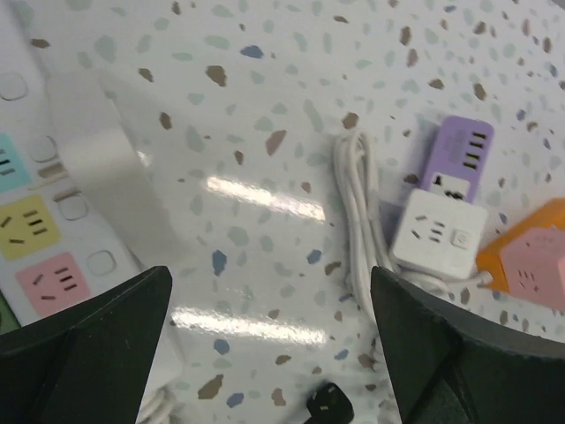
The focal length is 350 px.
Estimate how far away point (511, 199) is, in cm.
41.0
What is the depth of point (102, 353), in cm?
9.2
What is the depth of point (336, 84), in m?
0.326
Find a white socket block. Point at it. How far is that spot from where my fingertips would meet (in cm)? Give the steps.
Where the fingertips would meet: at (269, 271), depth ≈ 14.8 cm
White socket block: at (440, 229), depth ≈ 26.8 cm
Forward = object depth - fingertip depth = 26.8 - 14.8 = 12.0 cm
Right of the fingertips ≈ 12.7 cm
Down from the fingertips ≈ -1.3 cm
Total distance = √(forward² + right² + down²) = √(12.0² + 12.7² + (-1.3)²) = 17.5 cm
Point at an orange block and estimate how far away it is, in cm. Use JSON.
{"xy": [550, 215], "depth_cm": 39.9}
